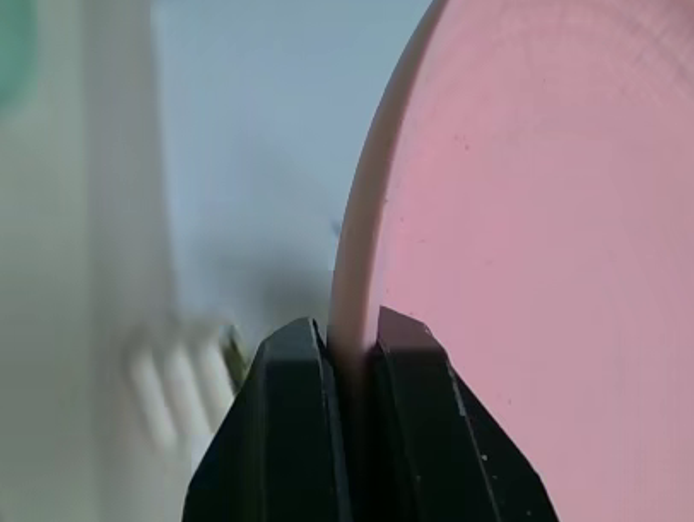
Prompt: Tell me the distance from the viewpoint to the point at 188,495. Report lengths in cm. No need to be exact.
Response: 6 cm

Prompt: Estimate the camera's range to the point at 405,141. Report lengths in cm. No need to be exact.
Response: 9 cm

Prompt: Report the depth value at the point at 541,59. Report lengths in cm. No need to be exact.
Response: 15 cm

